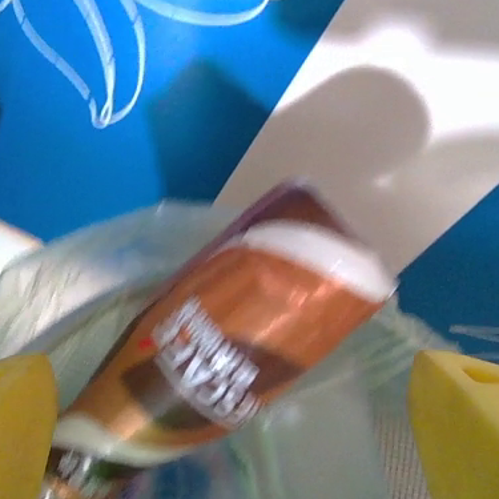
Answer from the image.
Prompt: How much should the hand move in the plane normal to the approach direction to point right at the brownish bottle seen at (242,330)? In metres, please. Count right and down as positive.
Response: 0.004, 0.040

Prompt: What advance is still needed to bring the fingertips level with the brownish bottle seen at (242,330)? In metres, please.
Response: 0.058

